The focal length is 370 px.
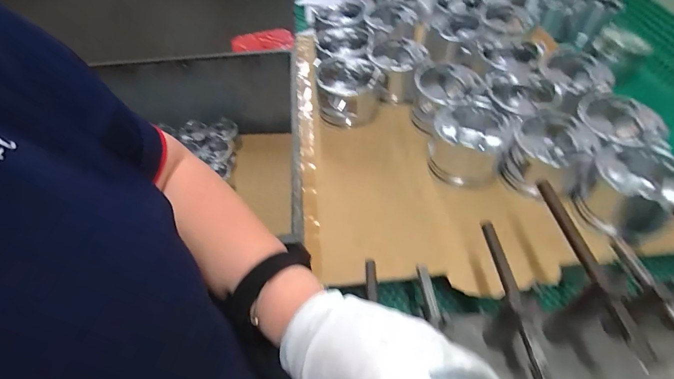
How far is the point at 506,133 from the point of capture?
506mm

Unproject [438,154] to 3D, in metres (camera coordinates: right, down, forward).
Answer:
(0.144, -0.049, 0.520)

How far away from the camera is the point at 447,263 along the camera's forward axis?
451mm

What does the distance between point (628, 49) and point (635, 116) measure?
44.5 cm

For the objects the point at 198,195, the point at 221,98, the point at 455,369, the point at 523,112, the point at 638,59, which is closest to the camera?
the point at 455,369

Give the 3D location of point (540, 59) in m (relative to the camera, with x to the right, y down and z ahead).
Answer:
(0.340, -0.218, 0.612)

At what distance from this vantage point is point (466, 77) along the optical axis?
60.6 centimetres

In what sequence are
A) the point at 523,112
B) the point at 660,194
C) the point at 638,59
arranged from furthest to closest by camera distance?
1. the point at 638,59
2. the point at 523,112
3. the point at 660,194

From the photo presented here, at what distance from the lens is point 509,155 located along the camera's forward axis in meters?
0.520

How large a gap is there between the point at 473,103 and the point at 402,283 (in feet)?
0.955

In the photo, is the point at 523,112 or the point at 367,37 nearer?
the point at 523,112

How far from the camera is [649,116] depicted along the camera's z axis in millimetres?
515

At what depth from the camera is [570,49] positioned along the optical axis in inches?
24.95

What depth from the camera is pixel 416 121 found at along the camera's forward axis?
0.620 meters

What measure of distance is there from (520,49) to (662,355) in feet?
1.697

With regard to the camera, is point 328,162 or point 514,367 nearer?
point 514,367

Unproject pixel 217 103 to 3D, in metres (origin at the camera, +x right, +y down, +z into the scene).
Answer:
(-0.439, -0.316, 1.349)

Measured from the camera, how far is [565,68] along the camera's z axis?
2.041ft

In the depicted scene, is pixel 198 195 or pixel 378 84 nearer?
pixel 198 195

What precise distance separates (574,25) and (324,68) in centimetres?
80.2

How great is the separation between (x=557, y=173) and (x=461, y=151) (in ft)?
0.390

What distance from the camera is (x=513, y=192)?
50.9cm

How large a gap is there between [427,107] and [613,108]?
0.880 feet
